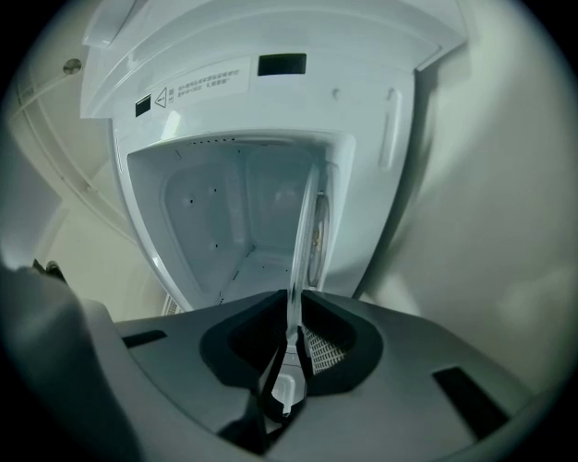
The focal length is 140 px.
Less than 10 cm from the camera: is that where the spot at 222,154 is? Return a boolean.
false
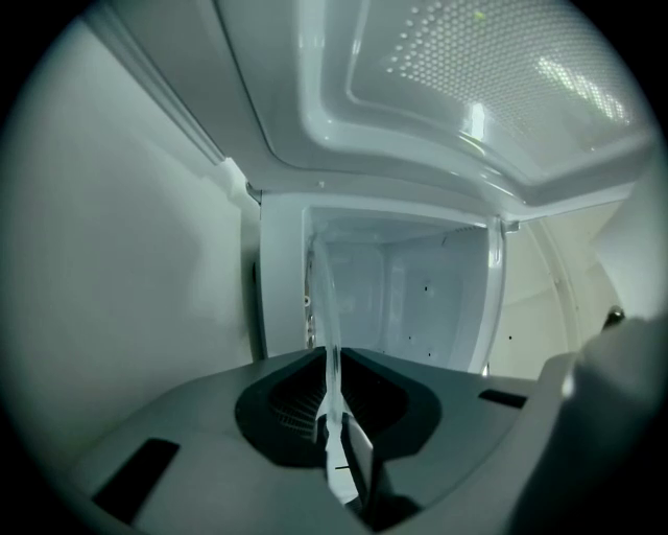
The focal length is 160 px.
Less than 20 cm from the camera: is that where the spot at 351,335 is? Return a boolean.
false
